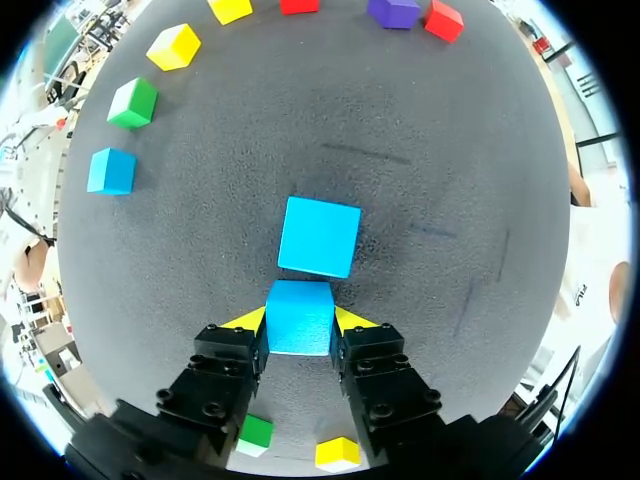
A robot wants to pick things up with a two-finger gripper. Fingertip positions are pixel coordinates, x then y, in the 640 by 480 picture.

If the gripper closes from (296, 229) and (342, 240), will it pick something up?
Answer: No

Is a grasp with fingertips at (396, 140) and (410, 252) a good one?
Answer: No

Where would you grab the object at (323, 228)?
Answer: [[268, 226], [370, 243]]

